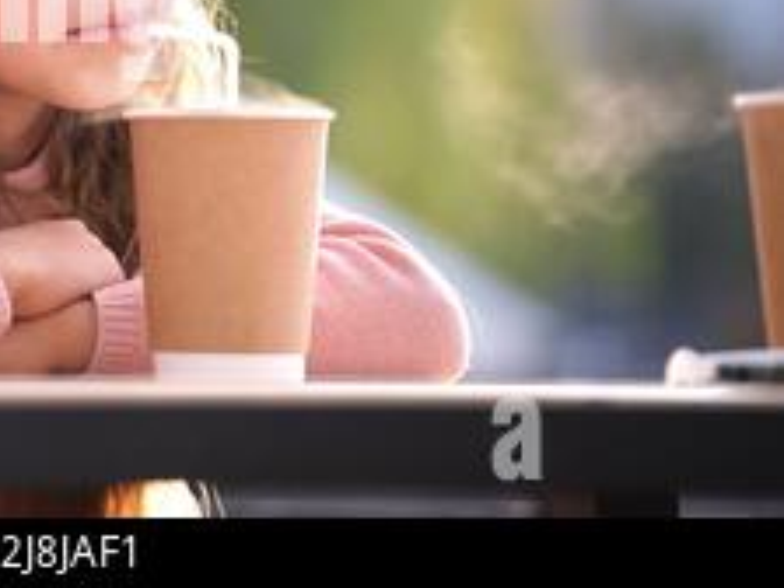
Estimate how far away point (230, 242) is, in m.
4.664
